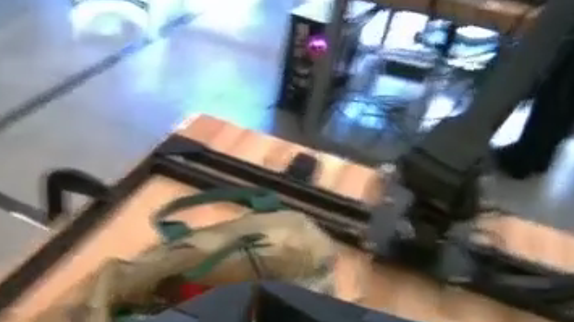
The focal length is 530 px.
* **camera depth of the point at (x=269, y=154) (inches):** 31.6
* **camera depth of the point at (x=168, y=102) (inches):** 103.5
* **camera depth of the point at (x=62, y=44) (inches):** 118.6
* **camera depth of the point at (x=147, y=274) (inches):** 15.4
* **camera depth of the point at (x=28, y=261) (inches):** 20.8
